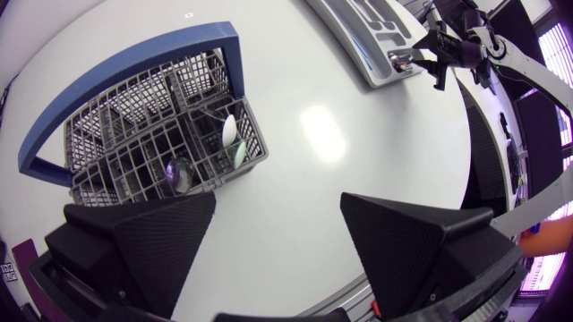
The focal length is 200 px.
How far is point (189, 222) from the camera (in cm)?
7.6
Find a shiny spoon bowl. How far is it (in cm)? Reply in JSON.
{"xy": [175, 174], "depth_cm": 14.4}
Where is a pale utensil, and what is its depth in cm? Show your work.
Location: (231, 132)
Opposite edges: (229, 114), (229, 145)
Size in pixels = 145 − 114 = 31 px
True size ≈ 2.6 cm
Distance = focal length × true size / size in pixels = 200 × 2.6 / 31 = 16.8 cm
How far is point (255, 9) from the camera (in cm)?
37.8
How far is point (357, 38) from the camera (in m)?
0.412
